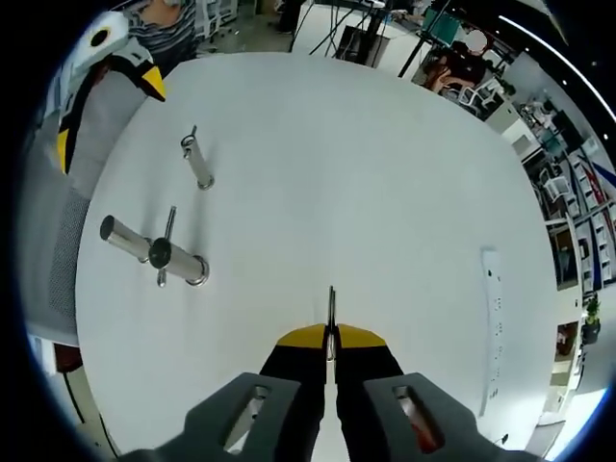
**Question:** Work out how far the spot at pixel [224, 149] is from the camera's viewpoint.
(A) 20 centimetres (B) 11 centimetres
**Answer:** (A) 20 centimetres

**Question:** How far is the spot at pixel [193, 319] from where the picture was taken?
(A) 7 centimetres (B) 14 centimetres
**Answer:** (B) 14 centimetres

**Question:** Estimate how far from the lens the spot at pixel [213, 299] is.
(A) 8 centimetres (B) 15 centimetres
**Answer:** (B) 15 centimetres

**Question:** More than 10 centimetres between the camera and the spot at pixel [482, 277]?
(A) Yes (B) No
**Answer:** (A) Yes

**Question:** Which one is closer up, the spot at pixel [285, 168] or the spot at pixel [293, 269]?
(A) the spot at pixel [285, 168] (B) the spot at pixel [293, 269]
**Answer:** (B) the spot at pixel [293, 269]

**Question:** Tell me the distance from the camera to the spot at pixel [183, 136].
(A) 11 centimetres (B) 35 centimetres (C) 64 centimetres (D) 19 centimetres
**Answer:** (D) 19 centimetres

